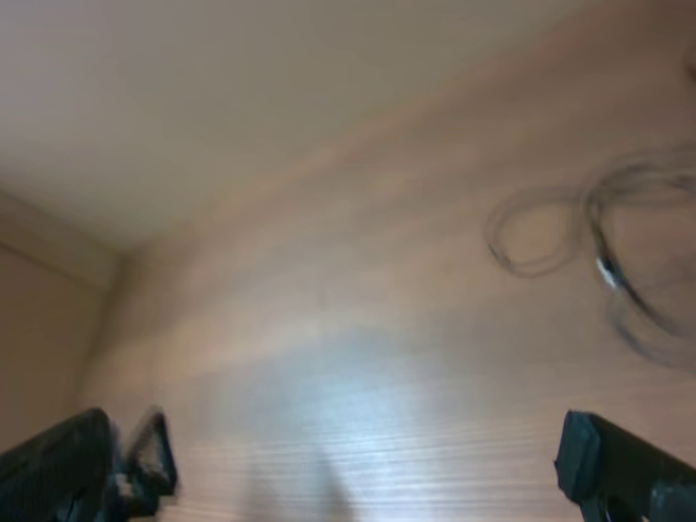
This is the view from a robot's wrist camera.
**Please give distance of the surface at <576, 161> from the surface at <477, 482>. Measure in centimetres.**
36.4 centimetres.

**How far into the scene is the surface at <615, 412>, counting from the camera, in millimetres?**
406 millimetres.

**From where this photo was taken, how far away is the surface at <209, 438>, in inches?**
27.2 inches.

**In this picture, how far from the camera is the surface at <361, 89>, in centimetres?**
74.8 centimetres.

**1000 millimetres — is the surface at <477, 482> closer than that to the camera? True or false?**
True.

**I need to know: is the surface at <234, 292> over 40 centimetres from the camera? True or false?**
True.

